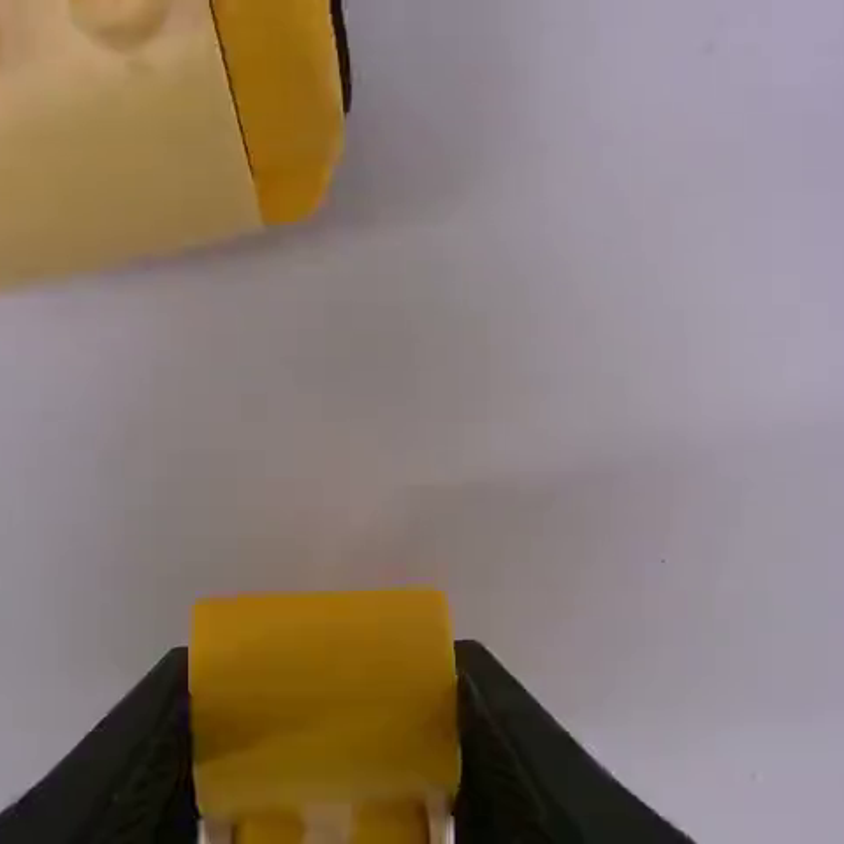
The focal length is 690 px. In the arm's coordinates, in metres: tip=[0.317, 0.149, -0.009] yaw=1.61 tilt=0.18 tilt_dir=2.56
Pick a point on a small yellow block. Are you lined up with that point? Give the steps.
Small yellow block: pixel (322, 688)
Going straight down, the gripper lands at: (329, 682)
Error right in the picture ≈ -0.002 m
Error up in the picture ≈ 0.008 m
Picture right, in the arm's axes = (cos(yaw), sin(yaw)) = (cos(1.61), sin(1.61)) = (-0.039, 0.999)
Picture up, in the arm's axes = (-sin(yaw), cos(yaw)) = (-0.999, -0.039)
Move = error right × picture right + error up × picture up = -0.002 × (-0.039, 0.999) + 0.008 × (-0.999, -0.039) = (-0.008, -0.002) m
Goal = tip + move = (0.317, 0.149) + (-0.008, -0.002) = (0.309, 0.147) m
Length of the move = √((-0.008)² + (-0.002)²) = 0.008 m
Lined up (within 0.02 m)? 0.008 < 0.02, so yes
